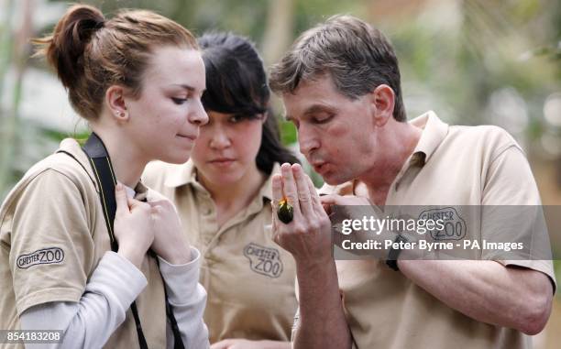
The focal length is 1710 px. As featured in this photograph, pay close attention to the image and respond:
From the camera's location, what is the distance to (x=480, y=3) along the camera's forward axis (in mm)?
10633

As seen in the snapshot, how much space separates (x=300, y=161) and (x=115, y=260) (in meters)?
3.11

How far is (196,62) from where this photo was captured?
19.2 ft

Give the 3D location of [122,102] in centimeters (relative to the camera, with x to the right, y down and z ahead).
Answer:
(-52, -24, 569)

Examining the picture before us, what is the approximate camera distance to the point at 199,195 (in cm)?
756

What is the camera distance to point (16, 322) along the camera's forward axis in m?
4.91

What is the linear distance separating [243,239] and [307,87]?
58.2 inches

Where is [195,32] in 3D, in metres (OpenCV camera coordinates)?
(-0.41, -0.69, 8.37)

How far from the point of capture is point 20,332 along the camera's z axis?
4.83m

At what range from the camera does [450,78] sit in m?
14.4

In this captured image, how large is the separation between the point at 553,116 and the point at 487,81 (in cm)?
147

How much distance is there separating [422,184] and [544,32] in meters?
10.9

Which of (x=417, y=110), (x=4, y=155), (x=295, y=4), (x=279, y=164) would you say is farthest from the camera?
(x=295, y=4)

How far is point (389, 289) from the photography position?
18.7 ft

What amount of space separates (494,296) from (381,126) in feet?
3.45

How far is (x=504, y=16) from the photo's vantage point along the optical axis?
37.4 ft

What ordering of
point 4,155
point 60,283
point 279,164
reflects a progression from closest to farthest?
point 60,283, point 279,164, point 4,155

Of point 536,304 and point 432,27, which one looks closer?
point 536,304

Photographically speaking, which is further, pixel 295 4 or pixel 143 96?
pixel 295 4

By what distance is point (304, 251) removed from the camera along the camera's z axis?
5.60 metres

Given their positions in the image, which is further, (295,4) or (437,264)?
(295,4)

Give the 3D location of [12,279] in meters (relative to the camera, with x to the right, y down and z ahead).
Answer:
(-0.79, 0.31, 5.02)

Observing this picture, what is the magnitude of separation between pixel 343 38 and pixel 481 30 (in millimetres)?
4903
